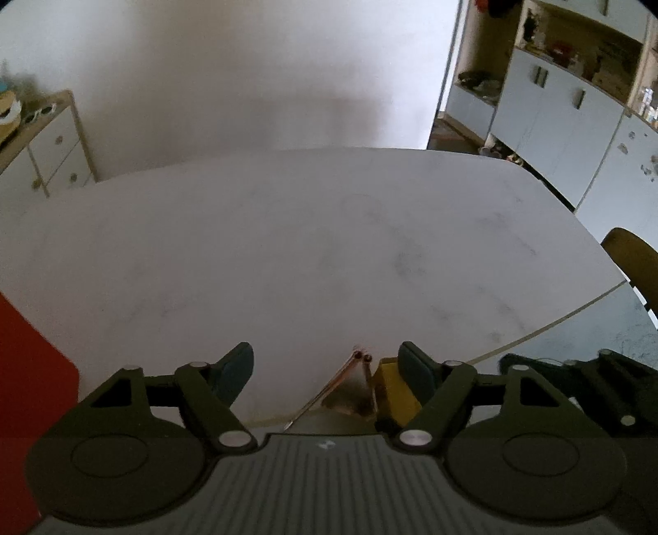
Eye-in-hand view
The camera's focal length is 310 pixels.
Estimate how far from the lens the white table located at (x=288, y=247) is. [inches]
I'd estimate 9.8 inches.
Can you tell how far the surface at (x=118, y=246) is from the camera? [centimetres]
Maybe 23.8 centimetres.
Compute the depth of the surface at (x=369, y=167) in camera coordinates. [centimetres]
I'd say 34.2 centimetres.
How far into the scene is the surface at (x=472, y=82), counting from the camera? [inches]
I'd say 82.0 inches.
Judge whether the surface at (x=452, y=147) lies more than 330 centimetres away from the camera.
no
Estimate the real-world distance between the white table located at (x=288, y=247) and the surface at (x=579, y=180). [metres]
My estimate is 2.047 metres.
